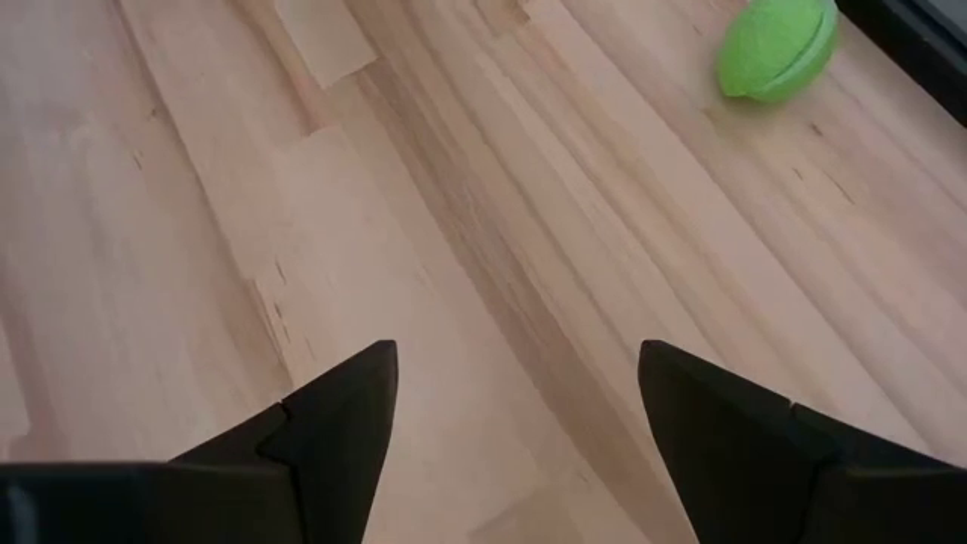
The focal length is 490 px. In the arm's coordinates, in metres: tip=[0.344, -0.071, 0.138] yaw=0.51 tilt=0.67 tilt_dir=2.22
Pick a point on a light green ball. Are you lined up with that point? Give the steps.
Light green ball: pixel (780, 37)
Going straight down, the gripper lands at: (532, 399)
Offset right in the picture ≈ 0.132 m
Offset up in the picture ≈ 0.178 m
Picture right, in the arm's axes = (cos(yaw), sin(yaw)) = (cos(0.51), sin(0.51)) = (0.873, 0.488)
Picture up, in the arm's axes = (-sin(yaw), cos(yaw)) = (-0.488, 0.873)
Move = offset right × picture right + offset up × picture up = 0.132 × (0.873, 0.488) + 0.178 × (-0.488, 0.873) = (0.028, 0.220) m
New position = tip + move = (0.344, -0.071) + (0.028, 0.220) = (0.372, 0.149) m
Distance to move = √(0.028² + 0.220²) = 0.222 m
Lined up (within 0.02 m)? 0.222 ≥ 0.02, so no
